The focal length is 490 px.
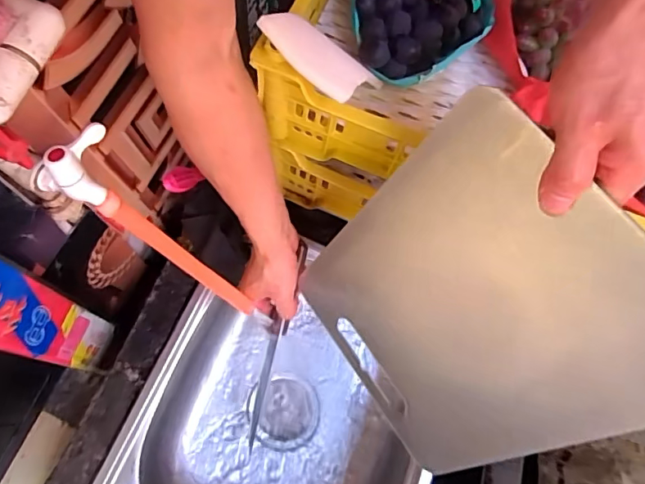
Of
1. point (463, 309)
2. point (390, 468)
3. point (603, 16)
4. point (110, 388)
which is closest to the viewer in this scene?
point (603, 16)

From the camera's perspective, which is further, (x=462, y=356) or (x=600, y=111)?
(x=462, y=356)

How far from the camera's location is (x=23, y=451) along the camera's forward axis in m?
0.944

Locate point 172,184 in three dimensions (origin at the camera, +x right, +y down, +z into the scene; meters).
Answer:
(-0.166, -0.065, 0.517)

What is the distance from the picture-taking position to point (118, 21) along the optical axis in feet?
1.522

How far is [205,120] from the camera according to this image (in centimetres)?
39.5

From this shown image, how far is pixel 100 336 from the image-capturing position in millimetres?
670

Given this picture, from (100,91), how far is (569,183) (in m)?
0.446

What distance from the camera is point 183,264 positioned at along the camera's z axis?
1.728 feet

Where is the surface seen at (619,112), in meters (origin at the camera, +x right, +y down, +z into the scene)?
(0.162, -0.074, 0.276)

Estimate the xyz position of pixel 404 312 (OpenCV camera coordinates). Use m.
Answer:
(0.075, 0.063, 0.486)

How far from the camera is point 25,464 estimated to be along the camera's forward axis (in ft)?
3.085

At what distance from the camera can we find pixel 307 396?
2.563 ft

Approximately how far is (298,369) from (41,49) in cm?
60.5

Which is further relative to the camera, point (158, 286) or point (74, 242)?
point (158, 286)

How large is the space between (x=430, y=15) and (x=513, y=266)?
25.2 cm

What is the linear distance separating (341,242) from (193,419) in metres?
0.395

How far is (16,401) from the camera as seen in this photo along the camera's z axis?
83.9cm

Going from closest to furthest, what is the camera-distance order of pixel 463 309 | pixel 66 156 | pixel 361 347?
pixel 66 156, pixel 463 309, pixel 361 347

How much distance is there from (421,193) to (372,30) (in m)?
0.182

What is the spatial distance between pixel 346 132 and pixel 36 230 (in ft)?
1.110

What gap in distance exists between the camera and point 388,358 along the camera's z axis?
0.517 metres

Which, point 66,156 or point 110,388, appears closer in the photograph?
point 66,156
